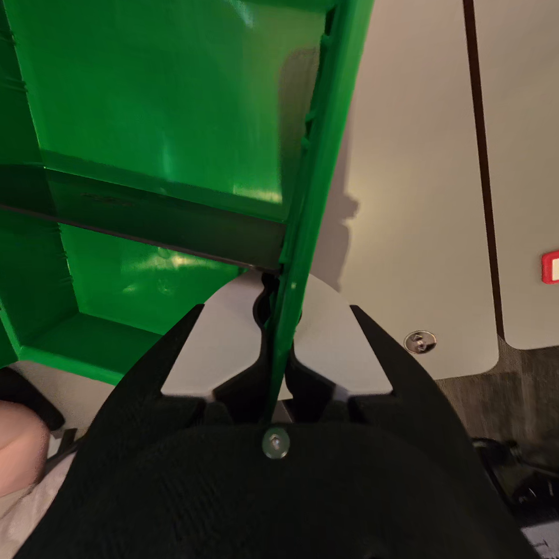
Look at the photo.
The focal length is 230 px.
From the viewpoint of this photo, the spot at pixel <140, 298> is 19.7 centimeters away.
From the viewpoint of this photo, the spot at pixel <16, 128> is 14.6 centimeters away.
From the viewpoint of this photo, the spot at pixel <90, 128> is 14.8 centimeters away.
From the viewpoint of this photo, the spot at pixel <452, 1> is 16.4 centimeters away.
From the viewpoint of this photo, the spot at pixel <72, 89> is 14.1 centimeters away.
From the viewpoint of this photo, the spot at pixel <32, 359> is 18.3 centimeters away.
